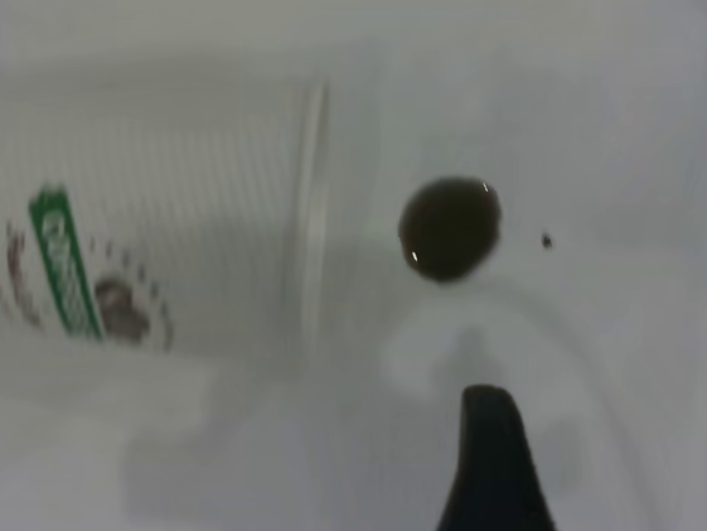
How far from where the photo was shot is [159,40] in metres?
0.277

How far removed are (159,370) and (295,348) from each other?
0.151ft

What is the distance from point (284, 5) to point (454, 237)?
105 millimetres

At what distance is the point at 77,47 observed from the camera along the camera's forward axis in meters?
0.274

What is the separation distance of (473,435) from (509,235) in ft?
0.591

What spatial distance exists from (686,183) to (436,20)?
0.368 ft

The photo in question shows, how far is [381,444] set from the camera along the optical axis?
0.882ft

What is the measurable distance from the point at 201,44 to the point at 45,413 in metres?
0.137

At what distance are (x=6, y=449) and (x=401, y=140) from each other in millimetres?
168

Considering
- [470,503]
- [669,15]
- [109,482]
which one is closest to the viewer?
[470,503]

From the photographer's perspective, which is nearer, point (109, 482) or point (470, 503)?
point (470, 503)

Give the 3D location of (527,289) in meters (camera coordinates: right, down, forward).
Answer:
(0.063, 0.009, 0.279)

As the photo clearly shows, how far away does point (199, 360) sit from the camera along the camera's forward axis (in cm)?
26.4

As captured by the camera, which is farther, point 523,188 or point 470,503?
point 523,188

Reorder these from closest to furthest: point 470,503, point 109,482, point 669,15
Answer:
1. point 470,503
2. point 109,482
3. point 669,15

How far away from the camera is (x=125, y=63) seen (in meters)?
0.275

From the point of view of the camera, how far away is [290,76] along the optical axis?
0.281m

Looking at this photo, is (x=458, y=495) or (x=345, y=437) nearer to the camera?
(x=458, y=495)

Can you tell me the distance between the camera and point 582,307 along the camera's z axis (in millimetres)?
282

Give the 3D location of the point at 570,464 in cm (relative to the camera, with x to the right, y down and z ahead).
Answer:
(7.8, 7.2, 27.7)

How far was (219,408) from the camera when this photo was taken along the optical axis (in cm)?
26.3

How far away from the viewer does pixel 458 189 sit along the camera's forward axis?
11.00 inches

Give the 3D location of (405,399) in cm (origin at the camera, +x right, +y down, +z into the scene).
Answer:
(1.8, 4.7, 27.1)
